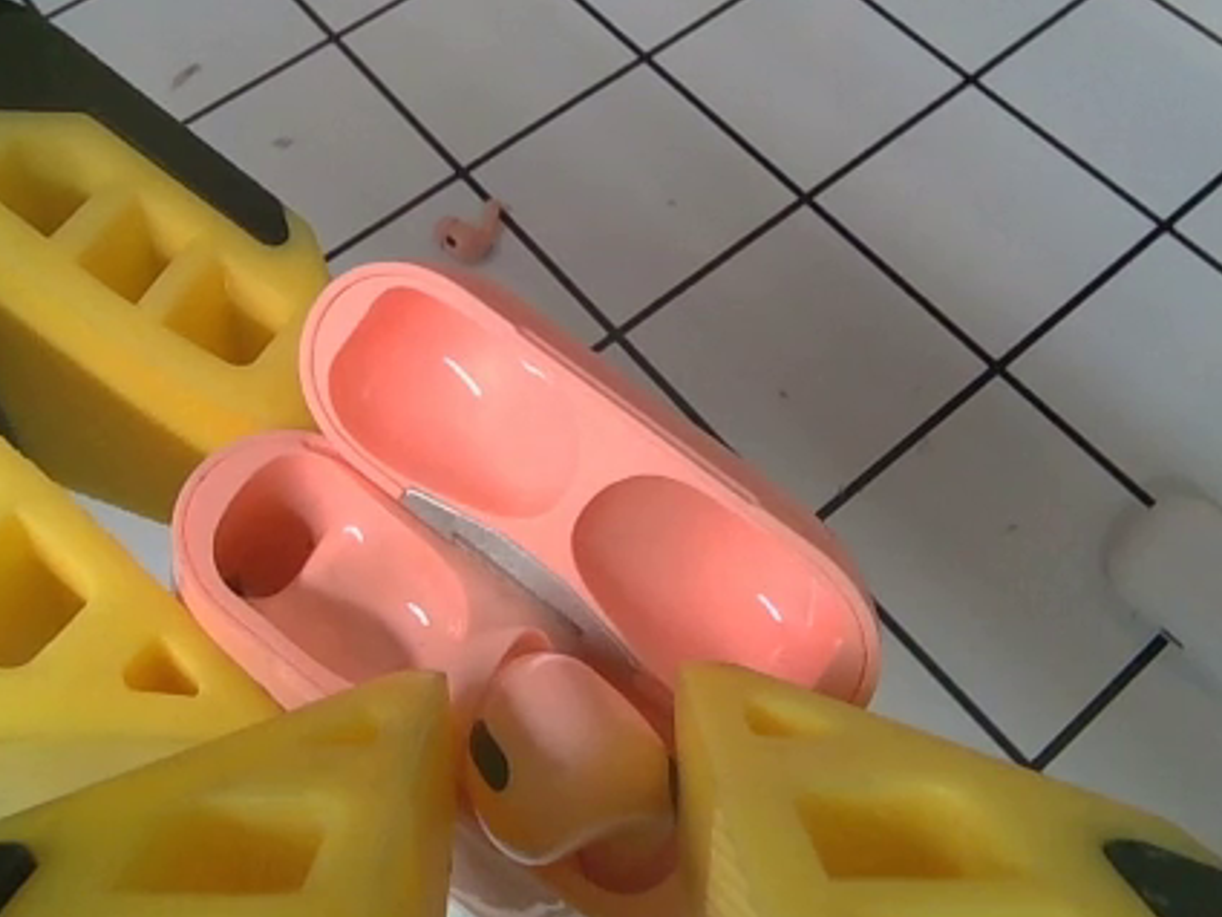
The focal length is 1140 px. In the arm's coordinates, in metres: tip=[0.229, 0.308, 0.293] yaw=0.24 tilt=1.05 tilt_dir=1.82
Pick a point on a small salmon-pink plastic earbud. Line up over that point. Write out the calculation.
Small salmon-pink plastic earbud: pixel (566, 759)
Where the gripper would land: (560, 729)
Gap right in the image ≈ 0.000 m
Gap up in the image ≈ -0.003 m
Image right, in the arm's axes = (cos(yaw), sin(yaw)) = (cos(0.24), sin(0.24)) = (0.971, 0.238)
Image up, in the arm's axes = (-sin(yaw), cos(yaw)) = (-0.238, 0.971)
Move = gap right × image right + gap up × image up = 0.000 × (0.971, 0.238) + (-0.003) × (-0.238, 0.971) = (0.001, -0.003) m
Target = tip + move = (0.229, 0.308) + (0.001, -0.003) = (0.230, 0.305) m
Length of the move = √(0.001² + (-0.003)²) = 0.003 m
Already lined up (within 0.02 m)? 0.003 < 0.02, so yes
